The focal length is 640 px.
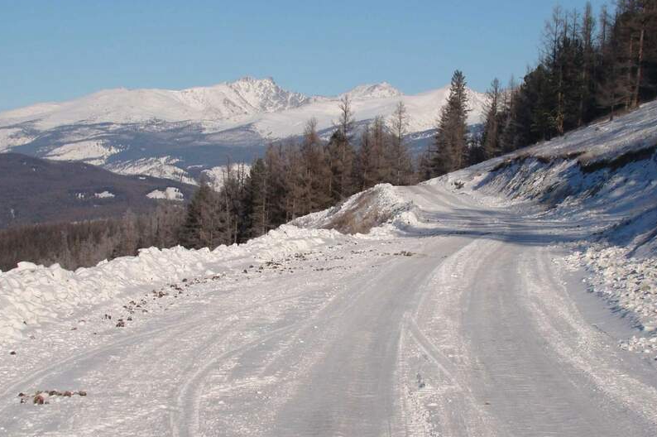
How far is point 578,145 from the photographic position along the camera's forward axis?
4105 cm

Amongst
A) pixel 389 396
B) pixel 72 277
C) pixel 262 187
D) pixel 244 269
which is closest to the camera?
pixel 389 396

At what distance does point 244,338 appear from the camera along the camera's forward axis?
31.5 ft

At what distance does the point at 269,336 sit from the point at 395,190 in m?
31.5

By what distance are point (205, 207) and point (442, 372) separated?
65.9m

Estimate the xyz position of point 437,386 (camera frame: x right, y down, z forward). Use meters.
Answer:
(1.25, 1.92, 7.27)

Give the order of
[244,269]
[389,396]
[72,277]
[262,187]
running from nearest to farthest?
[389,396] → [72,277] → [244,269] → [262,187]

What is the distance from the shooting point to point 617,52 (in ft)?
171

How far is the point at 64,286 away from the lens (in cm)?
1205

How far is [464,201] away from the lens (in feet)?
135

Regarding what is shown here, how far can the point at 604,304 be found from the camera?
11.5 m

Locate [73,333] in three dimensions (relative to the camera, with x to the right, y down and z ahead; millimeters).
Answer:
(-3893, 1765, 9894)

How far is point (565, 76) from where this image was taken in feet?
203

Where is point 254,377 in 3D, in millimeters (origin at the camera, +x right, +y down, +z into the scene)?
(-889, 1917, 7699)

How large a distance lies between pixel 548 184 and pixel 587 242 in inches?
720

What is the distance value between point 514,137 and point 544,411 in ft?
235

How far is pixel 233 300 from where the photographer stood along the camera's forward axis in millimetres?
12344

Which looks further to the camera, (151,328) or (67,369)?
(151,328)

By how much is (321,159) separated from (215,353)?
173ft

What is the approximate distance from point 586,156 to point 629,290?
2505 centimetres

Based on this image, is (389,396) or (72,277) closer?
(389,396)

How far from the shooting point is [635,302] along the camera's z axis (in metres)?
11.2

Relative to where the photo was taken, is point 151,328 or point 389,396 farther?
point 151,328
